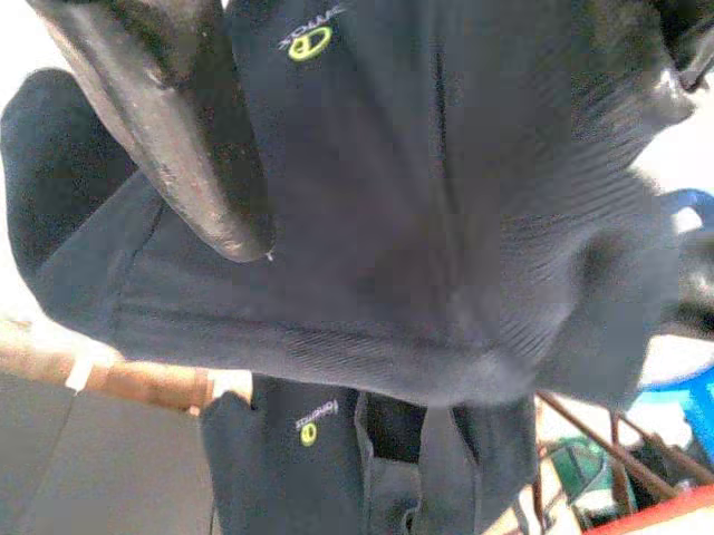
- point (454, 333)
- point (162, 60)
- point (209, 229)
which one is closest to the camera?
point (162, 60)

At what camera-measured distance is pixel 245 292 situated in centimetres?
11.6

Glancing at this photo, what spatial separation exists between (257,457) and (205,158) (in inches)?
25.32

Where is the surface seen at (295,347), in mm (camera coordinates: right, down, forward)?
(-16, 18, 114)

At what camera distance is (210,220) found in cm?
7.6

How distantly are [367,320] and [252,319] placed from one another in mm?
30

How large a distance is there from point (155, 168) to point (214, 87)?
0.015 meters

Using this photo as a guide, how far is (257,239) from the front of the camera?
9.1cm

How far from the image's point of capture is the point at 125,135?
2.50 inches

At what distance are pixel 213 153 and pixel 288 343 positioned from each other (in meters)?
0.060

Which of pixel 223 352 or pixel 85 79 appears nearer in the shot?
pixel 85 79

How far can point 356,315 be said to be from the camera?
0.370 feet

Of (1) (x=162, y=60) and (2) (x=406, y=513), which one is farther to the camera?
(2) (x=406, y=513)

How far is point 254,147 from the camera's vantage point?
7.7 cm

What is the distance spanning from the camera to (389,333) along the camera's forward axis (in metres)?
0.110

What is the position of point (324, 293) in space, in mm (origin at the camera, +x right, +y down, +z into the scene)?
(-9, 5, 115)

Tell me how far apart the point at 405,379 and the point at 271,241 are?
0.048 meters

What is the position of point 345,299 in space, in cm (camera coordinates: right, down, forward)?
(-0.3, 0.6, 11.5)

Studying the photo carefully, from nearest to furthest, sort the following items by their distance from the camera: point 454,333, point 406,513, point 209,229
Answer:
point 209,229, point 454,333, point 406,513

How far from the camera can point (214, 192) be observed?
2.78 inches

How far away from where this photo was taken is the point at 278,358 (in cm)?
11.6

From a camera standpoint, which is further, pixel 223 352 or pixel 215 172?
pixel 223 352
